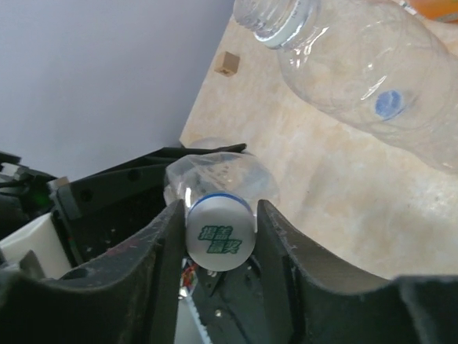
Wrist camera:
**Question:** The white cap seen at <220, 221> is not as close as the bottle seen at <368, 67> to which side edge of the photo, right or left?
**Answer:** Right

**Question:** Poking the bottle seen at <368, 67> so it moves away from the image's vertical centre line: left or right side?
**Answer:** Left

**Question:** With y measured upward from the image's bottom edge, which of the white cap seen at <220, 221> or the bottle seen at <368, 67> comes first when sorting by y descending?
**Answer:** The bottle

